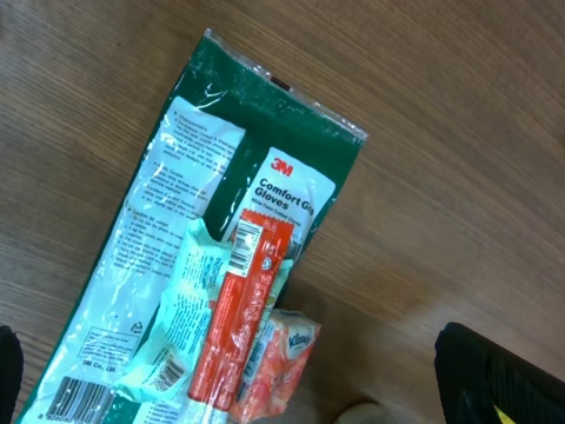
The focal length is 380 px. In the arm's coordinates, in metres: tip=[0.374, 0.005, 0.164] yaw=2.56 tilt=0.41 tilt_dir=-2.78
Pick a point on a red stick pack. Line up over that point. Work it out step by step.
Red stick pack: at (264, 231)
Where the gripper would land: (173, 234)
Gap right in the image ~ 0.050 m
Gap up in the image ~ 0.006 m
Image right, in the arm's axes = (cos(yaw), sin(yaw)) = (cos(2.56), sin(2.56)) = (-0.836, 0.549)
Image up, in the arm's axes = (-sin(yaw), cos(yaw)) = (-0.549, -0.836)
Move = gap right * image right + gap up * image up = 0.050 * (-0.836, 0.549) + 0.006 * (-0.549, -0.836) = (-0.045, 0.022) m
Target = tip + move = (0.374, 0.005) + (-0.045, 0.022) = (0.329, 0.027) m
Length of the move = sqrt((-0.045)**2 + 0.022**2) = 0.050 m
Lined up before the move (within 0.02 m)? 0.050 >= 0.02, so no
